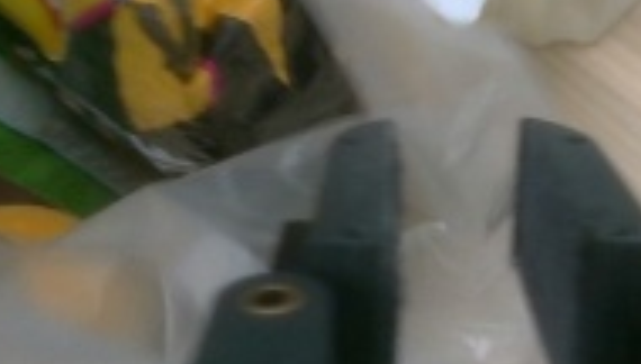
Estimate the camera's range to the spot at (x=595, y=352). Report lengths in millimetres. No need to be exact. 78 millimetres
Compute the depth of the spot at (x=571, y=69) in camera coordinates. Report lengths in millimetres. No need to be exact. 300 millimetres
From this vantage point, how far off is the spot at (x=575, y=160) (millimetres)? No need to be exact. 90 millimetres
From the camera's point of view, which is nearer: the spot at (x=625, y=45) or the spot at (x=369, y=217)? the spot at (x=369, y=217)
